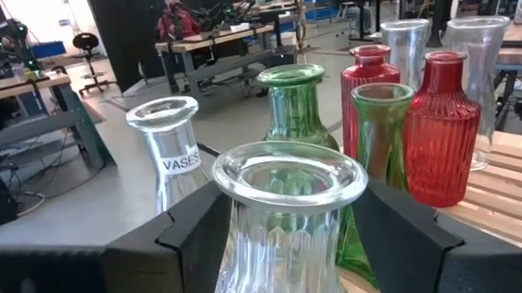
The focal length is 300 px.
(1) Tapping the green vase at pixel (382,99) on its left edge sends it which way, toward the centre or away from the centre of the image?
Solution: Away from the centre
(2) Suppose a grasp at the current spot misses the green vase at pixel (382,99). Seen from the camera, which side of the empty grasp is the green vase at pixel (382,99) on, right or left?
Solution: Right
